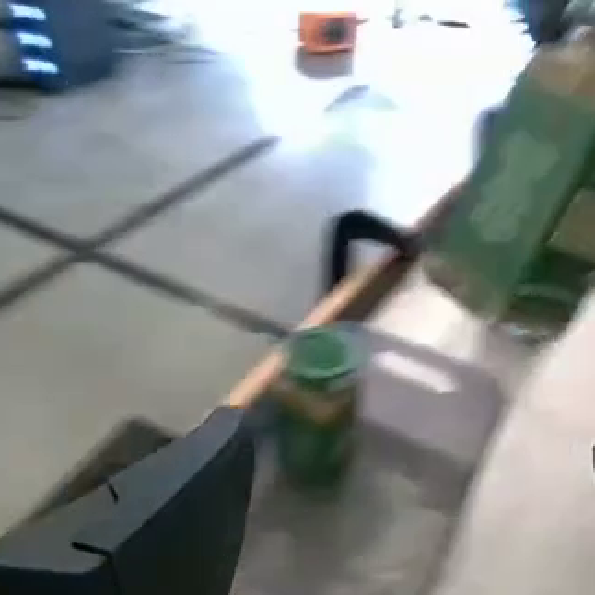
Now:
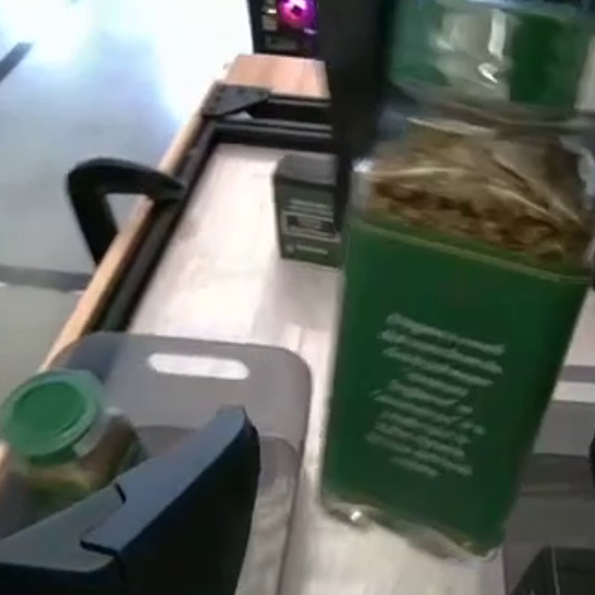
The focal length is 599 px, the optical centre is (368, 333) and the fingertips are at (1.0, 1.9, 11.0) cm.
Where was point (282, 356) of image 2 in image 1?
[489, 382]
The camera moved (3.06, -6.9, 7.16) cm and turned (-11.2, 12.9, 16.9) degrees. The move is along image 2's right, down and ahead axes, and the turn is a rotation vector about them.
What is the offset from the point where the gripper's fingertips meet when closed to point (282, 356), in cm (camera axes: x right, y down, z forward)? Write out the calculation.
Same point in image 1: (489, 382)
Lens distortion: small
With the camera's turn undone = (489, 382) rotated by (11.2, -12.9, -16.9) degrees = (346, 249)
Disparity in y = 249 − 356 = -107 px
Pixels from centre = 249 − 333 = -84 px
Depth = (focal length × move down − pixels from centre × move ahead) / disparity = (599 × (-6.9) − (-84) × 7.16) / (-107) = (-4133.1 − (-601.44)) / (-107) = -3531.66 / (-107) = 33.0 cm
Right of the camera = (x − centre x) × depth / focal length = (282 − 368) × 33.0 / 599 = -4.7 cm
Down from the camera = (y − centre y) × depth / focal length = (356 − 333) × 33.0 / 599 = 1.3 cm
From the fingertips = (right, down, depth) − fingertips = (-4.7, 1.3, 33.0) − (1.0, 1.9, 11.0) = (-5.7, -0.6, 22.0) cm
Between the fingers? no
